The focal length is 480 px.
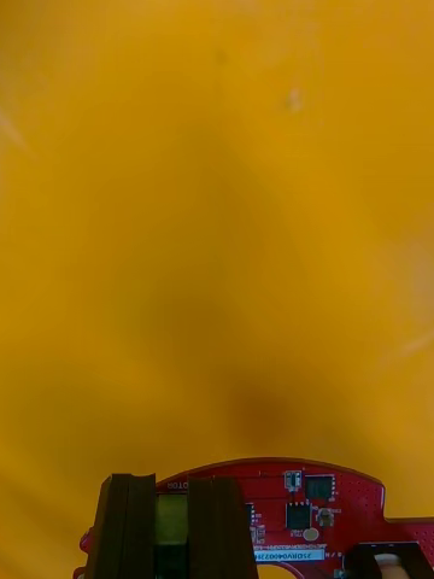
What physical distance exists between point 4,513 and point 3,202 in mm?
125

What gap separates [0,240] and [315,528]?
0.11m

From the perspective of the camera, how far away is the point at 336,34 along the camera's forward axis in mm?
97

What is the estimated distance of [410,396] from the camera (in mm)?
146

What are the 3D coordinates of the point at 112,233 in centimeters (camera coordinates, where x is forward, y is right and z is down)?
(11.9, -2.7, -1.4)

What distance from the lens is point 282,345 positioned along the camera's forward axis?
13.6 centimetres

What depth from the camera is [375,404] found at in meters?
0.15

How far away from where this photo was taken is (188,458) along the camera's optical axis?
15.9 centimetres

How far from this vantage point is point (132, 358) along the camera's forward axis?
13.9cm

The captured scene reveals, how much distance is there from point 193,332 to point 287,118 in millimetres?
62

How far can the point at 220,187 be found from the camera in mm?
113

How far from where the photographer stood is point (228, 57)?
9.9cm

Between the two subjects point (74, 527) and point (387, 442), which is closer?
point (387, 442)

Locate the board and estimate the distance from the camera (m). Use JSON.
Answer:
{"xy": [303, 521], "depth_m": 0.116}

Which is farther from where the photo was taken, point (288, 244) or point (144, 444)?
point (144, 444)

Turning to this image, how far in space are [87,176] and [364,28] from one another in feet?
0.23

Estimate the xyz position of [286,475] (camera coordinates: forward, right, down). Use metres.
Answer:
(0.114, 0.016, 0.043)

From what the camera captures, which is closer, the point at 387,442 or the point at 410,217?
the point at 410,217
